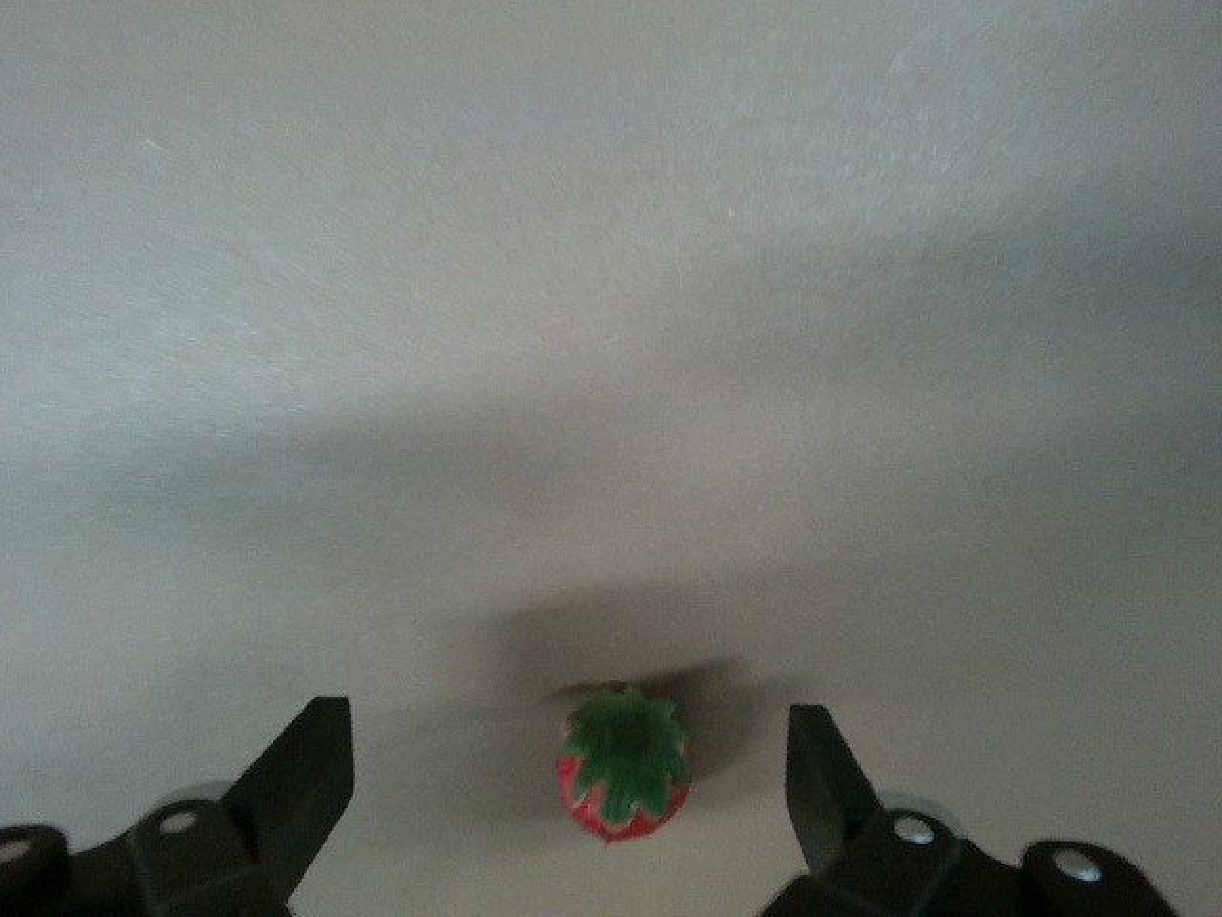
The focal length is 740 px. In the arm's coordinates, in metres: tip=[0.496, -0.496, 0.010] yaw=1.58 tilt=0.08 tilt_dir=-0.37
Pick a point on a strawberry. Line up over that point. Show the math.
Strawberry: pixel (621, 763)
Where the gripper would land: (570, 746)
Offset right in the picture ≈ 0.012 m
Offset up in the picture ≈ 0.000 m
Picture right, in the arm's axes = (cos(yaw), sin(yaw)) = (cos(1.58), sin(1.58)) = (-0.009, 1.000)
Picture up, in the arm's axes = (-sin(yaw), cos(yaw)) = (-1.000, -0.009)
Move = offset right × picture right + offset up × picture up = 0.012 × (-0.009, 1.000) + 0.000 × (-1.000, -0.009) = (0.000, 0.012) m
New position = tip + move = (0.496, -0.496) + (0.000, 0.012) = (0.496, -0.484) m
Length of the move = √(0.000² + 0.012²) = 0.012 m
Already lined up (within 0.02 m)? 0.012 < 0.02, so yes
